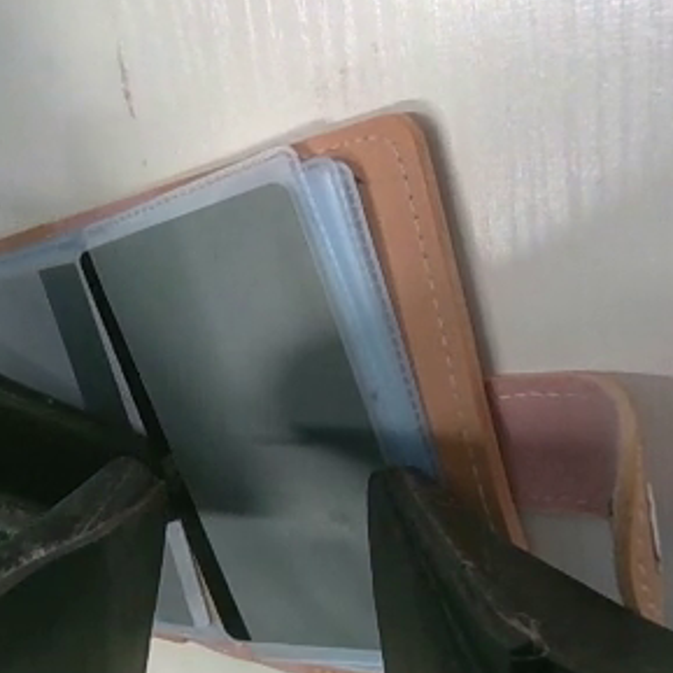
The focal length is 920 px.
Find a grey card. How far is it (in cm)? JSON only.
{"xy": [220, 303], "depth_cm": 16.3}
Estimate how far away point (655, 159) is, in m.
0.111
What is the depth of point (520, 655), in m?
0.070
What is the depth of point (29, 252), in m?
0.201
